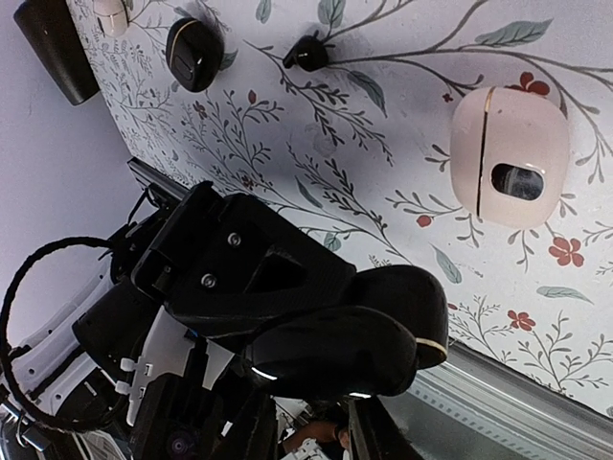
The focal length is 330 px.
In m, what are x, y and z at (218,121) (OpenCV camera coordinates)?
(-0.073, -0.087, 0.251)

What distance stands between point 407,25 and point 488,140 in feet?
0.183

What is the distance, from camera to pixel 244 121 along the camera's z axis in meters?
0.225

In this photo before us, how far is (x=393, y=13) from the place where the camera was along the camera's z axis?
0.350 ft

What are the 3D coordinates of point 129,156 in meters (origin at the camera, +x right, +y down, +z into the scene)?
(-0.379, -0.152, 0.615)

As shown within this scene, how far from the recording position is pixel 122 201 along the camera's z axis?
25.19 inches

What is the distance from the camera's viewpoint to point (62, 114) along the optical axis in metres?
0.467

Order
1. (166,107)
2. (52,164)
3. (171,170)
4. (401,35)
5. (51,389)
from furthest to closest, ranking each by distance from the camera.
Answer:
(52,164), (171,170), (166,107), (51,389), (401,35)

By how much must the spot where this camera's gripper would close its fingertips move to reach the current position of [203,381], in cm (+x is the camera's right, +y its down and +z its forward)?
(-5.3, 2.3, 4.9)

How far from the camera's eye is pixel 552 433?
0.196m

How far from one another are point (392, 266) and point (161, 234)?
0.107m

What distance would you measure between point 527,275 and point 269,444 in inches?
5.56

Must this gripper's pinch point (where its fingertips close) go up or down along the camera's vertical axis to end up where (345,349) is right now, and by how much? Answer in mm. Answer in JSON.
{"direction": "up", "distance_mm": 24}

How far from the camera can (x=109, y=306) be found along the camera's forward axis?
0.184m

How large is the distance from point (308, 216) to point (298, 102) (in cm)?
9.6

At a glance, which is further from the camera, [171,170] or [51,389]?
[171,170]

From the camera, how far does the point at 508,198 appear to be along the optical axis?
0.100 meters

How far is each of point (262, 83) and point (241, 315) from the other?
0.463 ft

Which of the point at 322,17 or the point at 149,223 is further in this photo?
the point at 149,223

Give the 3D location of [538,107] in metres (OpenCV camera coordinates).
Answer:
(0.072, -0.037, 0.080)

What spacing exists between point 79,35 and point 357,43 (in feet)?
1.656

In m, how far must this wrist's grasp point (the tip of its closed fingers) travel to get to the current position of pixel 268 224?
0.070

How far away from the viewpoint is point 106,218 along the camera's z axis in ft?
2.051

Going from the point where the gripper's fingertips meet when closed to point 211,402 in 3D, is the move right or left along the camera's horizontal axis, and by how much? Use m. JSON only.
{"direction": "left", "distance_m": 0.047}

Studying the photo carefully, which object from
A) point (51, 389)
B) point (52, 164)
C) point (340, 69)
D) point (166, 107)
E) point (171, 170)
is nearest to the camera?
point (340, 69)

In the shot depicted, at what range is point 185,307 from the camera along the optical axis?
0.125 metres

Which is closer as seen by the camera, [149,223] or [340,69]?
[340,69]
